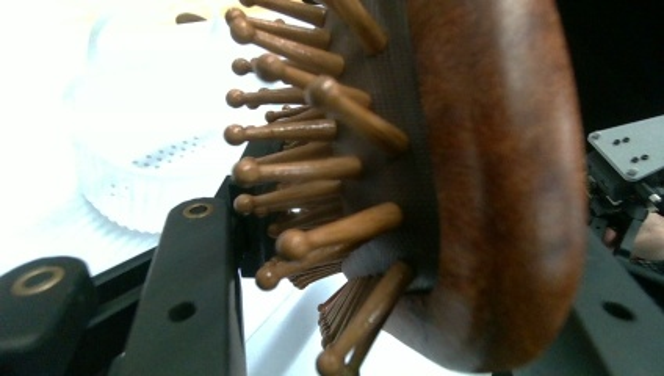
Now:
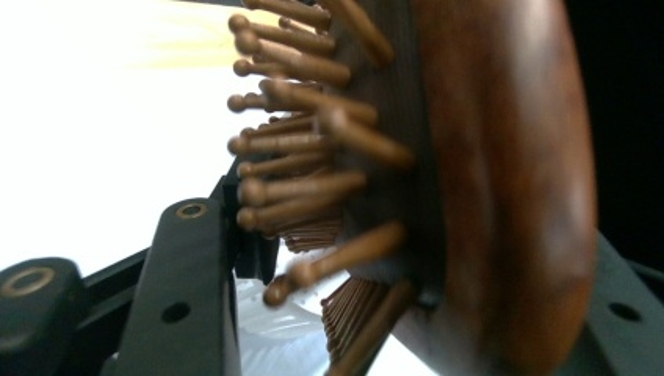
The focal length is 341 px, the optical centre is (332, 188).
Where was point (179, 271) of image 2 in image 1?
on the gripper
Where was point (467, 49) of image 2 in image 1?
on the gripper
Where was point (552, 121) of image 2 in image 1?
moved
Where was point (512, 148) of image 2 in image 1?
on the gripper
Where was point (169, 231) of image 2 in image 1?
on the gripper
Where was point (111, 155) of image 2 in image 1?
out of view
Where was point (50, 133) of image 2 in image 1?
out of view
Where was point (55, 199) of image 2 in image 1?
out of view
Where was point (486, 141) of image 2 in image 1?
on the gripper
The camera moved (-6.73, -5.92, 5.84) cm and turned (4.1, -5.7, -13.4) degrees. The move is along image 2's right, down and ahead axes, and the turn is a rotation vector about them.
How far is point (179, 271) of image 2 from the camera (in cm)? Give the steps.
Match in image 1: it moves with the camera, so can't triangulate
Depth by eye ≈ 6.5 cm
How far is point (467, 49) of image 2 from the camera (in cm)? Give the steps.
Match in image 1: it moves with the camera, so can't triangulate
Depth by eye ≈ 4.8 cm
